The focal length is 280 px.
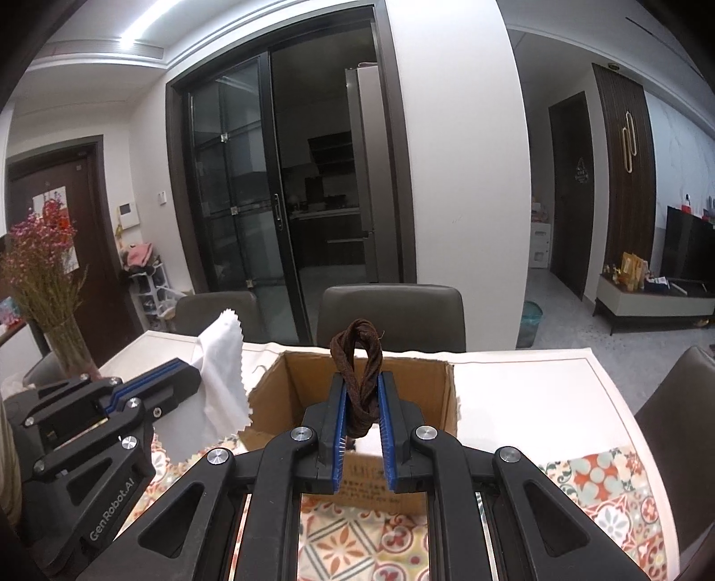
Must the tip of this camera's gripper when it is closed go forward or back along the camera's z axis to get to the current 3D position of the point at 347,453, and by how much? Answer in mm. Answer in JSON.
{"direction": "forward", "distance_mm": 92}

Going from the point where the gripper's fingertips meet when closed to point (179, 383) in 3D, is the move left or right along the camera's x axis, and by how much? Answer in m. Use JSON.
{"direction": "left", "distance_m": 0.098}

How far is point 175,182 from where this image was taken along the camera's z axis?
1.432 meters

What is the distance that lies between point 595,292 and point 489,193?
5.788 feet

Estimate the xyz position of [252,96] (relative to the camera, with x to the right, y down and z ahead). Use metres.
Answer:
(-0.655, -1.264, 1.186)

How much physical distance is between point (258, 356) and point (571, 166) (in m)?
3.332

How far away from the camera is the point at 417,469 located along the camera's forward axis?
2.64 inches

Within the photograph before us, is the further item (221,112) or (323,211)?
(323,211)

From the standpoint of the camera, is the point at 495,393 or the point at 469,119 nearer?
the point at 495,393

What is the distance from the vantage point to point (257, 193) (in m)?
1.484

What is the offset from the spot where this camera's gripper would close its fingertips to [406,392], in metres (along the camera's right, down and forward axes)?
(0.060, 0.079, 0.231)

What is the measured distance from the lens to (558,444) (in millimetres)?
314

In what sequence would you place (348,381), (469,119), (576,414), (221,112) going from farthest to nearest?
(221,112)
(469,119)
(576,414)
(348,381)

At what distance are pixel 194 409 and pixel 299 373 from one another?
267mm

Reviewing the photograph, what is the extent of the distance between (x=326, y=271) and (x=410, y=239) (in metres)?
2.234

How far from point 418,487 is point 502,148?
137.6 cm

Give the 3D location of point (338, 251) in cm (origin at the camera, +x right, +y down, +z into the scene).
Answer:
(-29.1, -71.3, 345.0)

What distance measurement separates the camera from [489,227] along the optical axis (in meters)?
1.185

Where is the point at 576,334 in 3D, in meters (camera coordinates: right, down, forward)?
(1.698, 0.206, 1.686)

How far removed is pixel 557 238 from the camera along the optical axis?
263.3 cm

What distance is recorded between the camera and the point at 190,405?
0.125 metres

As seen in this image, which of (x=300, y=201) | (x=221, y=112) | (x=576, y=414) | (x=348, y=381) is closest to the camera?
(x=348, y=381)

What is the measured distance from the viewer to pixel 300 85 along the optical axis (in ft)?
7.868

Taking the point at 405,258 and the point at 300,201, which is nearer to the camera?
the point at 405,258

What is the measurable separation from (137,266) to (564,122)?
4.239 metres

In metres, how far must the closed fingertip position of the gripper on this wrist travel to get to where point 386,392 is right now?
0.030

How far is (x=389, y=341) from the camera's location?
67.6 centimetres
